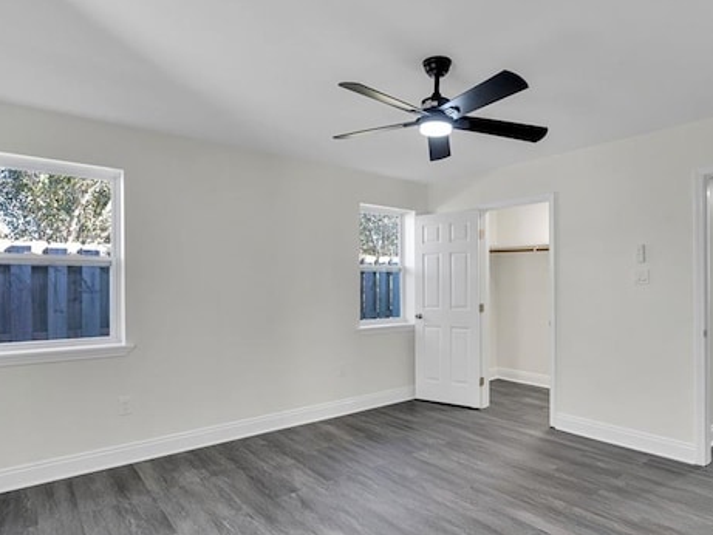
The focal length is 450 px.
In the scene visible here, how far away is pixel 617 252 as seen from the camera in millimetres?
3580

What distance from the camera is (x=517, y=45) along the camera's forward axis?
2.23 meters

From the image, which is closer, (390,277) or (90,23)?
(90,23)

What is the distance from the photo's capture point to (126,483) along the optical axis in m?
3.17

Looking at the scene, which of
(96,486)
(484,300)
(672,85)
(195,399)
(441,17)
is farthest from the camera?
(484,300)

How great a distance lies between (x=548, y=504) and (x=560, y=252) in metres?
2.23

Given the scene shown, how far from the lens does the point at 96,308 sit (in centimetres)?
364

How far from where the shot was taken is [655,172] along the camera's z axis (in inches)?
132

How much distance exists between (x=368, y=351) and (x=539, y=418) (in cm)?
186

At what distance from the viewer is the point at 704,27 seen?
78.6 inches

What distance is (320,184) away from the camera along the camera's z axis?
4.61 m

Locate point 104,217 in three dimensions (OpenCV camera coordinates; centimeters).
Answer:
(-188, -37, 368)

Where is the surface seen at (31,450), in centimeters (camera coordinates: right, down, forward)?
(-214, 123, 322)

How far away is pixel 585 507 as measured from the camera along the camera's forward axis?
2.51m

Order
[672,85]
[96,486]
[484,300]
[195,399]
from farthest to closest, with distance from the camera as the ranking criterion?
[484,300]
[195,399]
[96,486]
[672,85]

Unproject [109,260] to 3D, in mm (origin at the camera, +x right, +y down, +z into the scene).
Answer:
(-1843, -43, 3651)

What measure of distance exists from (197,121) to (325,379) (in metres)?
2.56

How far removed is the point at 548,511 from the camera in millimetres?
2502

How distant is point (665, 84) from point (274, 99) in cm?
240

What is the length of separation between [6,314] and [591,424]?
451 centimetres

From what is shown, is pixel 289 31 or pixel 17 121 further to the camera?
pixel 17 121

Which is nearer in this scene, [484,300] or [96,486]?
[96,486]

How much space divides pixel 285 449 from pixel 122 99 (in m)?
2.76
